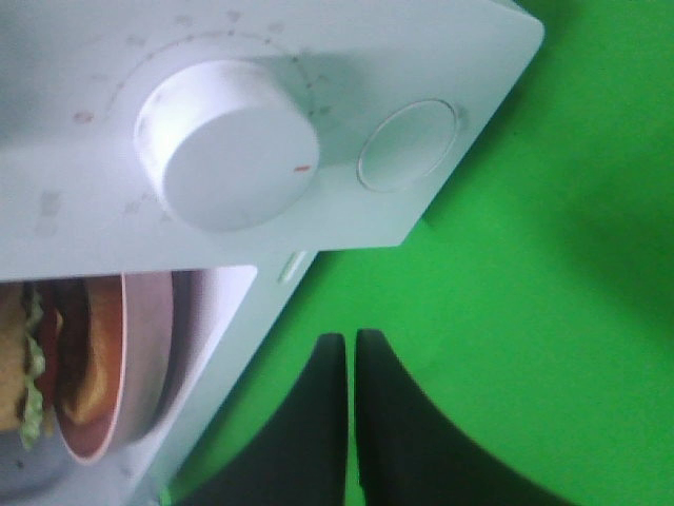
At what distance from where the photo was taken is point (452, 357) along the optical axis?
0.653 feet

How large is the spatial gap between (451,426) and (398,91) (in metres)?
0.080

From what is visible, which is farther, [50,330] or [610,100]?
[50,330]

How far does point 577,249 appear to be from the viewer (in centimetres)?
16.2

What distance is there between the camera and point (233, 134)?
0.098 metres

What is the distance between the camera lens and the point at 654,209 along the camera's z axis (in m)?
0.145

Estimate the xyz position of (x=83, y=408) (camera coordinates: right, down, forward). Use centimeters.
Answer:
(-14.3, 9.9, 30.1)

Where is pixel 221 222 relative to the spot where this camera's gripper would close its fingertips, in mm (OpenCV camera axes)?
(-25, -34, -6)

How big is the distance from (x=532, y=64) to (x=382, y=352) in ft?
0.382

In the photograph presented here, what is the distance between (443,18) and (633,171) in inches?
2.85

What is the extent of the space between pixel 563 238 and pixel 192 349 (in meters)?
0.191

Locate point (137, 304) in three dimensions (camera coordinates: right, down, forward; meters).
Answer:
(-0.094, 0.033, 0.248)

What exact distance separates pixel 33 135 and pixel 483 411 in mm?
162

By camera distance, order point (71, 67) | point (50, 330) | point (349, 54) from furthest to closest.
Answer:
point (50, 330) > point (349, 54) > point (71, 67)

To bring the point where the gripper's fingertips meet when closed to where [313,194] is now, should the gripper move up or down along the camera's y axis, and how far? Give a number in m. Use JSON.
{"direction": "up", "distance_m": 0.042}

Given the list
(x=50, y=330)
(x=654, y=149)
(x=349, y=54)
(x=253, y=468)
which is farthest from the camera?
(x=50, y=330)

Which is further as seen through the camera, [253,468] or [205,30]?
[205,30]

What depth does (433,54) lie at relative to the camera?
12.5 centimetres

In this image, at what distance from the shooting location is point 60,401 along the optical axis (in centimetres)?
31.3

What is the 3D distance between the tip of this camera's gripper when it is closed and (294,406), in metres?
0.038

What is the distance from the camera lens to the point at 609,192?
154 millimetres

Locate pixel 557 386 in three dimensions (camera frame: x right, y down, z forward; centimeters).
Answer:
(6.9, 4.8, 16.7)

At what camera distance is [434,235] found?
206 millimetres

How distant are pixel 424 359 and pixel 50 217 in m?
0.146

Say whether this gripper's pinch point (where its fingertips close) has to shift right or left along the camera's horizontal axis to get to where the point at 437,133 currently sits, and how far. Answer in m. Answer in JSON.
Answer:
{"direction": "right", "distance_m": 0.028}

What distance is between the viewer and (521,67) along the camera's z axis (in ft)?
0.471

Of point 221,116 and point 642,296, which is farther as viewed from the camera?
point 642,296
